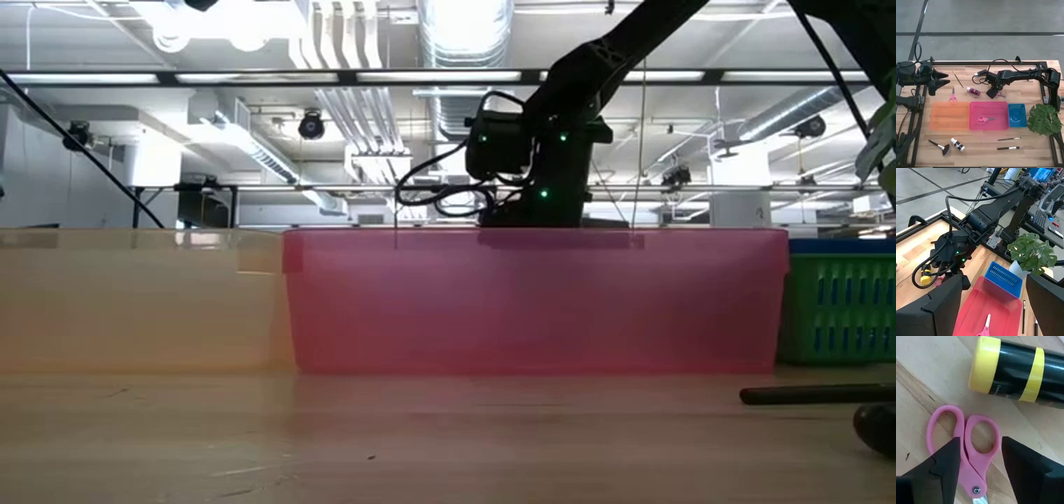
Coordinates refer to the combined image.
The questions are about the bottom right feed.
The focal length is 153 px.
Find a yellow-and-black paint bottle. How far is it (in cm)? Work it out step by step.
Pixel: (1041, 375)
Endpoints: (1042, 404), (1053, 351)
Apparent size = √((1053 - 1042)² + (404 - 351)²) = 54 px
Physical size ≈ 3.2 cm
Depth = focal length · physical size / apparent size = 153 · 3.2 / 54 = 9.1 cm
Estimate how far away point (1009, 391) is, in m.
0.090
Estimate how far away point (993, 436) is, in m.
0.122
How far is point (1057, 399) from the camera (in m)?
0.091
